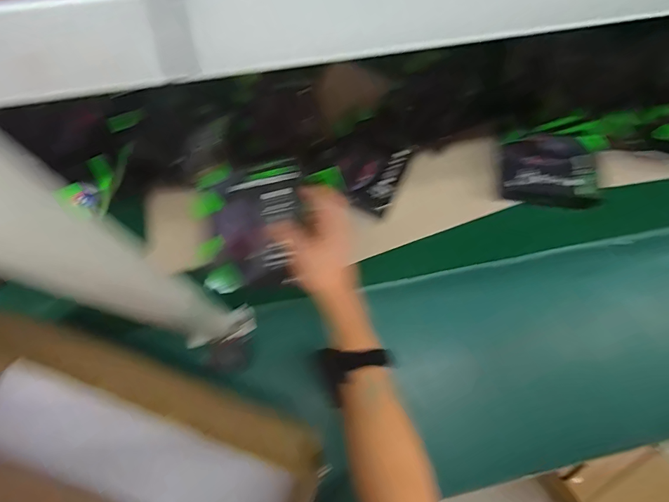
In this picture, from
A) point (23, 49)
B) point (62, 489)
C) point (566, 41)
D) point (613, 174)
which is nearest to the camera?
point (23, 49)

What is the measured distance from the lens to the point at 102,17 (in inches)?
5.14

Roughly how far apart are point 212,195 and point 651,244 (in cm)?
78.0

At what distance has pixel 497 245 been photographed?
73.4cm

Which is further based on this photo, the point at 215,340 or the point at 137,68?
the point at 215,340

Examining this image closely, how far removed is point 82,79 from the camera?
154mm

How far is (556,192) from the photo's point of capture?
0.730 m

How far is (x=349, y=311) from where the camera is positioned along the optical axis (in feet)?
1.551

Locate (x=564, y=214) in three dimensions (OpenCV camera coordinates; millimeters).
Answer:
(436, -70, 756)

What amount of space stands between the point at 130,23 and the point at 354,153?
60.9 cm

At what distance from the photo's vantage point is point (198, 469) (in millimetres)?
644

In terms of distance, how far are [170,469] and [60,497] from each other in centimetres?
16.1

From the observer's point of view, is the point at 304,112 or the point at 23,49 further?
the point at 304,112

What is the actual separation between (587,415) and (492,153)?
0.472 metres

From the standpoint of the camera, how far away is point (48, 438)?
2.033 feet

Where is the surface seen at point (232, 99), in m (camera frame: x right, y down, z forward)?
(-0.194, -0.286, 0.741)

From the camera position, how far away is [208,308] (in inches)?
26.45

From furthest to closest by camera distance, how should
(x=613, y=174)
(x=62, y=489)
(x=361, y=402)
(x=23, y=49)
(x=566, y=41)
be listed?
1. (x=613, y=174)
2. (x=566, y=41)
3. (x=62, y=489)
4. (x=361, y=402)
5. (x=23, y=49)

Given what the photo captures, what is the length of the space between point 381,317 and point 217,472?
37.2cm

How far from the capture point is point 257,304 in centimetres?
68.0

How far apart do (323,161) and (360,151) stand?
7.1 cm

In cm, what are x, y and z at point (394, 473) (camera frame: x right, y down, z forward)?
(5.4, 20.3, 36.5)

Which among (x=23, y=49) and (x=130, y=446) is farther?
(x=130, y=446)
